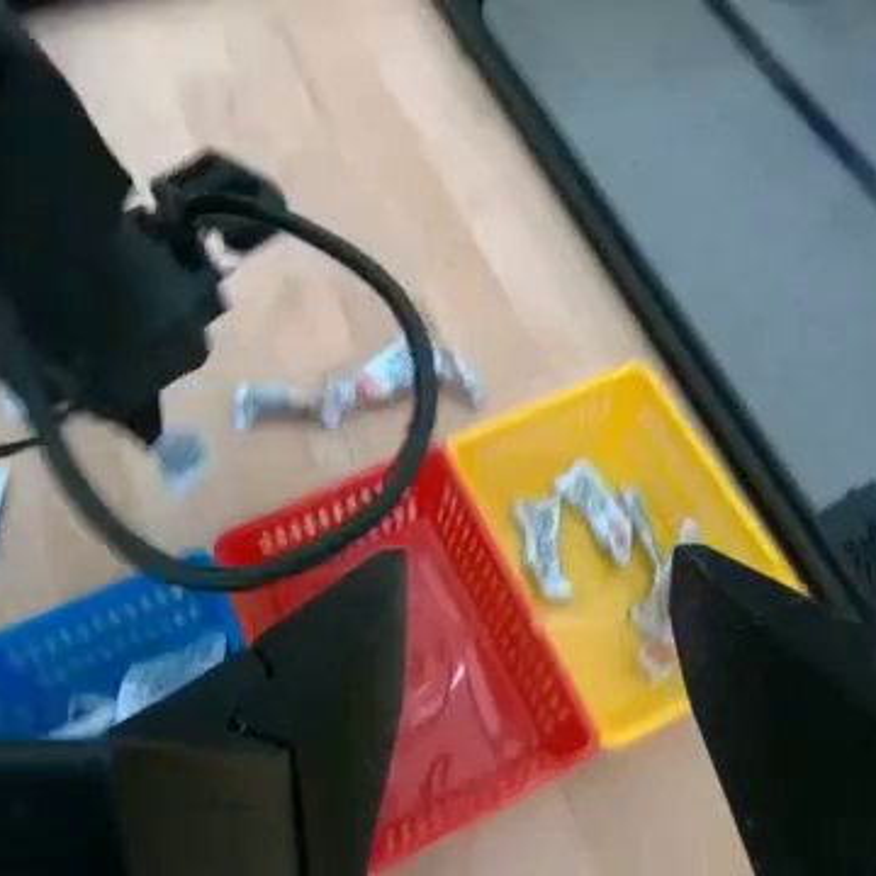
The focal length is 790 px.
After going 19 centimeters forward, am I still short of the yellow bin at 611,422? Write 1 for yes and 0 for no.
1

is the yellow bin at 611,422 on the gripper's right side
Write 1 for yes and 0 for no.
1

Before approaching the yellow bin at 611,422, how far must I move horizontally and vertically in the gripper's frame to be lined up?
6.8 centimeters right, then 7.8 centimeters down

